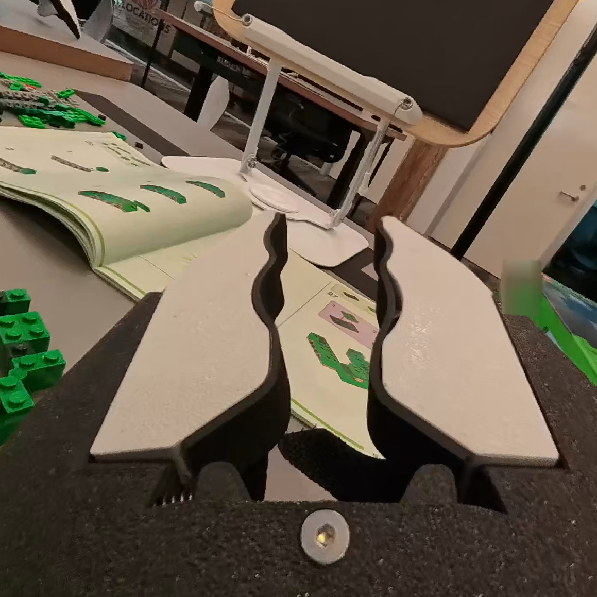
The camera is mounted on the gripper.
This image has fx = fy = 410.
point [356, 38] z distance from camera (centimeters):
37
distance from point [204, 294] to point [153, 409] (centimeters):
3
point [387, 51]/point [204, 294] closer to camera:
point [204, 294]
